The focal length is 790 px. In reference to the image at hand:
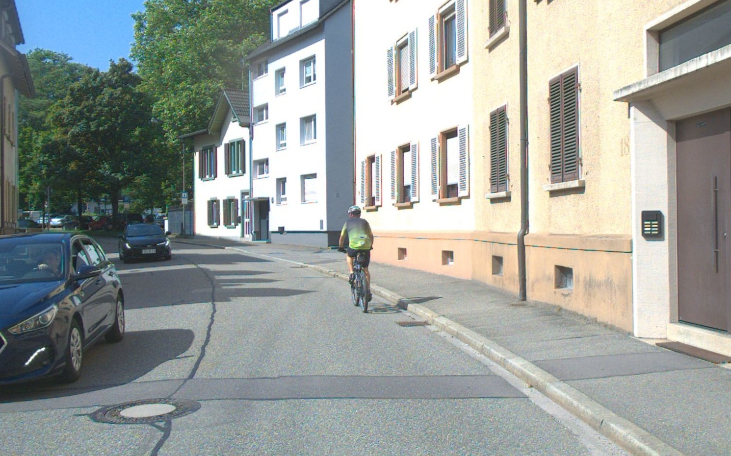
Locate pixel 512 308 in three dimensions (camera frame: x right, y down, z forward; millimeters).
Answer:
(2282, 1184, 12222)

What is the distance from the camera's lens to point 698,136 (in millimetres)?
8566

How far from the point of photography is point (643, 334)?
29.7ft

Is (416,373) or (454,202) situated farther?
(454,202)

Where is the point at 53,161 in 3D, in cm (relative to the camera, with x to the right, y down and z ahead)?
(-2789, -570, 7142)

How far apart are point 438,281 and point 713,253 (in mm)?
8873

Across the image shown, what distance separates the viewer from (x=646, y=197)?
9057 mm

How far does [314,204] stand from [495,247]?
24.7 m

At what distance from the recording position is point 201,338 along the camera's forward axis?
1032 centimetres

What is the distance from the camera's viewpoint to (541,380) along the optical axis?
7439 mm

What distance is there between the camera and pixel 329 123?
38.3 metres

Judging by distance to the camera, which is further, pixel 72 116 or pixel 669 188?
pixel 72 116

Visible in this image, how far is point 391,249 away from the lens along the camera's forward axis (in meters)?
22.9

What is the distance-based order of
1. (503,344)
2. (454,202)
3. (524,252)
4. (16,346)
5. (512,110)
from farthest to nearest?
1. (454,202)
2. (512,110)
3. (524,252)
4. (503,344)
5. (16,346)

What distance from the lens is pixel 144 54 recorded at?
61911 mm

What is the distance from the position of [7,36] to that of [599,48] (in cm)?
2529

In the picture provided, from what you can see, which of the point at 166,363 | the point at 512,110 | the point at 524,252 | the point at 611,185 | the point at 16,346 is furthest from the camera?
the point at 512,110

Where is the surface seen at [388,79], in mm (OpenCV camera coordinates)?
(670, -4137, 23044)

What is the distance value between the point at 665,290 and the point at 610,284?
39.0 inches

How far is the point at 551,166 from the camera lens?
40.1 ft

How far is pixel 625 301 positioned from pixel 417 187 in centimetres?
1143

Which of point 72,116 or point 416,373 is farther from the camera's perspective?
point 72,116

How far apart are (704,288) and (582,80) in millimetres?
3544
